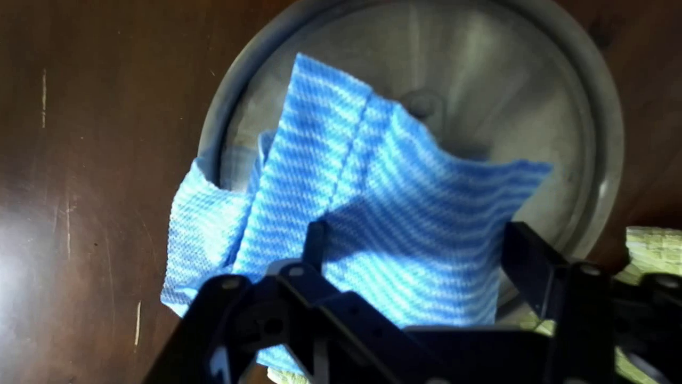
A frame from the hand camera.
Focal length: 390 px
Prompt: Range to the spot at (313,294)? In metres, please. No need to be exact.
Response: 0.11m

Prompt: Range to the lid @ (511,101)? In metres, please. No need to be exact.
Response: 0.16m

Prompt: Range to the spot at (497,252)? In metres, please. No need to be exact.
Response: 0.16m

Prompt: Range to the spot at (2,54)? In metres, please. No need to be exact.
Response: 0.23m

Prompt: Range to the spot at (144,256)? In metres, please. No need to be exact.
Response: 0.29m

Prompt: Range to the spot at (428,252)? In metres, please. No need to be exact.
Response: 0.16m

